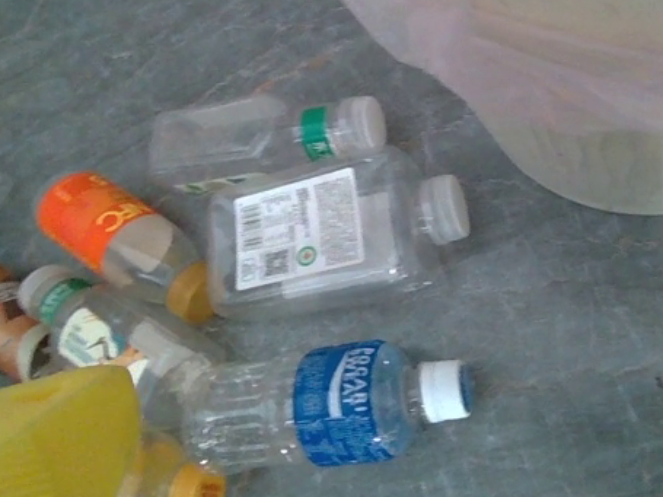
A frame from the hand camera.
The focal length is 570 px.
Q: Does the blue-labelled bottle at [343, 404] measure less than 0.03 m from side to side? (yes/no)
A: No
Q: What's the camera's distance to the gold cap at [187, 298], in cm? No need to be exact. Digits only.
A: 37
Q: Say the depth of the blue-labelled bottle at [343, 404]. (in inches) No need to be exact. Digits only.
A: 11
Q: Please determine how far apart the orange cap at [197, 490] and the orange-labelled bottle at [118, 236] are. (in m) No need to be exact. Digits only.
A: 0.17
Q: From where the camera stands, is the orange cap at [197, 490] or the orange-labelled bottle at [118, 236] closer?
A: orange cap
